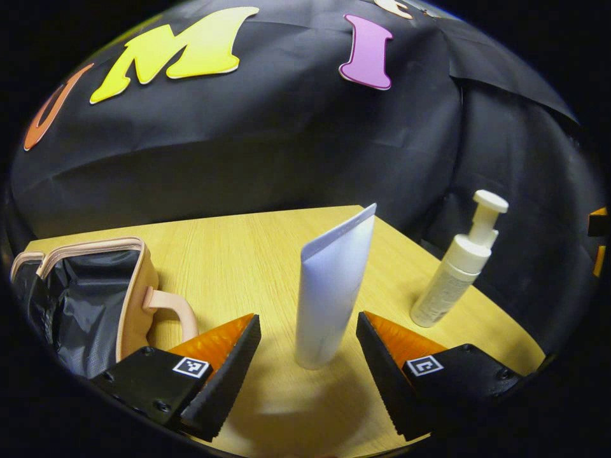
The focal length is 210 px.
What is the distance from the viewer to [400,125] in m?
0.403

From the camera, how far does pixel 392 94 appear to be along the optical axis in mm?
354

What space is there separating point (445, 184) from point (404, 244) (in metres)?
0.398

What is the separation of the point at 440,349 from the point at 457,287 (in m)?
0.109

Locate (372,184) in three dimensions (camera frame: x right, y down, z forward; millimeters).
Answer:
(169, -130, 480)

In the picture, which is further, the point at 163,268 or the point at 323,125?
the point at 323,125

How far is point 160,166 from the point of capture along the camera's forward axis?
28.6cm

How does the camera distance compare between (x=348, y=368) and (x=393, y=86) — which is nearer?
(x=348, y=368)

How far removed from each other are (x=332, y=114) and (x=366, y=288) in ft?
1.237

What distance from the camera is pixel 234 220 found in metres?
0.387

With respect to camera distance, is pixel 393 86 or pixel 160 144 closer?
pixel 160 144

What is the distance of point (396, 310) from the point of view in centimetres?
21.2

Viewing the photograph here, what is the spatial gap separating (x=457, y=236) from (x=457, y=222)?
0.482 meters

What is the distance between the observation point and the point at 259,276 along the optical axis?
0.839 ft

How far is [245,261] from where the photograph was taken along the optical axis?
0.915 feet

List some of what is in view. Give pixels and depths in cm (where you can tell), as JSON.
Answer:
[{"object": "pink suitcase", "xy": [91, 299]}, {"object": "white tube", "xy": [331, 289], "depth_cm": 9.0}, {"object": "wooden table", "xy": [238, 254], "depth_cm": 29.2}, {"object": "pump bottle", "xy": [461, 264], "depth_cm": 13.9}]

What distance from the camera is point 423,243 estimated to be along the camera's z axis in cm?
61.7

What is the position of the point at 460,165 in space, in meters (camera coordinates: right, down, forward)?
(0.490, -0.235, 0.472)
